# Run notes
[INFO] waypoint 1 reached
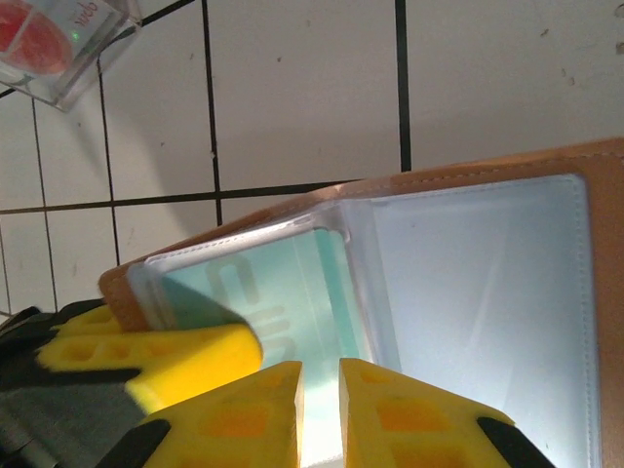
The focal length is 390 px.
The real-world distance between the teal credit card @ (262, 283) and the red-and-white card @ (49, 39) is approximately 21.9 centimetres.
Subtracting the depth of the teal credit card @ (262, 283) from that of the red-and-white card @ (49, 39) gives 10.5 centimetres.
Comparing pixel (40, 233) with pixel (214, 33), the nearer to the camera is pixel (214, 33).
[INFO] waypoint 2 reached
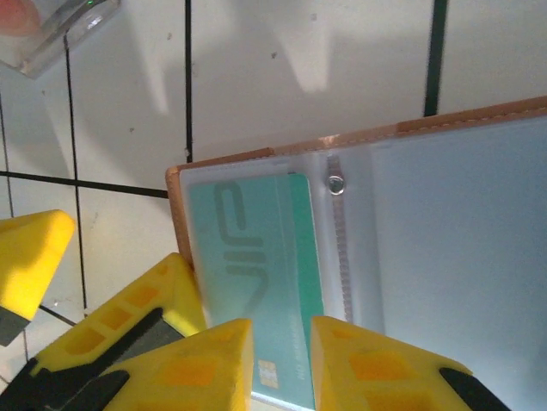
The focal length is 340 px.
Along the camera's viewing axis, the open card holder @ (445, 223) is 9.8 centimetres out.
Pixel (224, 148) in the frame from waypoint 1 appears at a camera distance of 19.1 centimetres.
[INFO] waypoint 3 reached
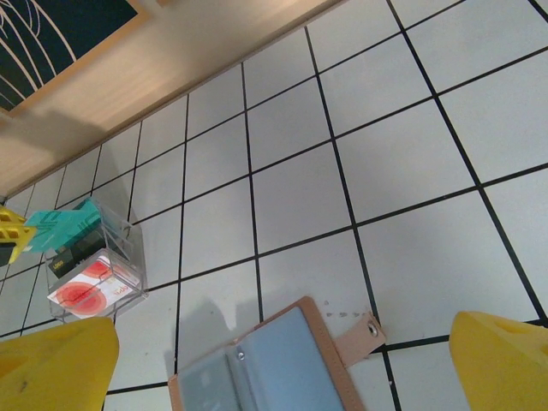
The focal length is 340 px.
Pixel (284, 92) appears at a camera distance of 41.0 centimetres.
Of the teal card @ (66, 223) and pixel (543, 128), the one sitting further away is the teal card @ (66, 223).
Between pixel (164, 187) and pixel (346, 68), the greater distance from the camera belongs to pixel (164, 187).
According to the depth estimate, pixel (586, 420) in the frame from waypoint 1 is 11.7 centimetres from the camera.
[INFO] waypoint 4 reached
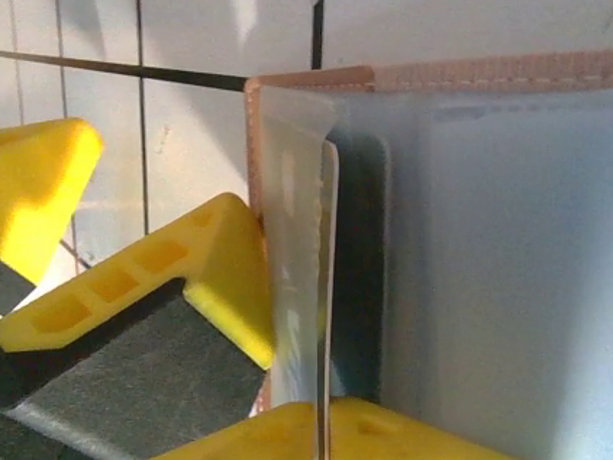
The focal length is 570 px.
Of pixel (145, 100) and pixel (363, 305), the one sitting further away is pixel (145, 100).
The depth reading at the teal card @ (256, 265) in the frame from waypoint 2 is 12.6 centimetres.
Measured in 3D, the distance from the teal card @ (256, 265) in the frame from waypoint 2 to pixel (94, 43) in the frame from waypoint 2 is 15.4 centimetres.
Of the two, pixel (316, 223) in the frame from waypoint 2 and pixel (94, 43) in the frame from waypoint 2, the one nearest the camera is pixel (316, 223) in the frame from waypoint 2.
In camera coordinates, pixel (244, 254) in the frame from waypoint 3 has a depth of 34.0 centimetres.
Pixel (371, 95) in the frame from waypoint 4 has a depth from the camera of 9.9 centimetres.
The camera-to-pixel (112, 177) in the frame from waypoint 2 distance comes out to 18.9 centimetres.
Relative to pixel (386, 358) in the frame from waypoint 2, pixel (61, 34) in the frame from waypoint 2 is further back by 12.5 centimetres.
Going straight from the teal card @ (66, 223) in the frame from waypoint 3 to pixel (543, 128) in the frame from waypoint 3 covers 45.7 centimetres.
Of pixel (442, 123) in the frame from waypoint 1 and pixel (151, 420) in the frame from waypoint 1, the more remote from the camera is pixel (442, 123) in the frame from waypoint 1.
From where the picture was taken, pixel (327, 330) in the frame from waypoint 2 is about 8.0 centimetres away.
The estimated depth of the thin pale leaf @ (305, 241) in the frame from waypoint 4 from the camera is 11.1 centimetres.
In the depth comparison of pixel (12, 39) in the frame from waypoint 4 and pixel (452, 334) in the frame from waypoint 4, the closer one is pixel (452, 334) in the frame from waypoint 4.
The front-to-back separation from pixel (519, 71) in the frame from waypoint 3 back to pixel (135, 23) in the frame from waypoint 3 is 18.6 centimetres.
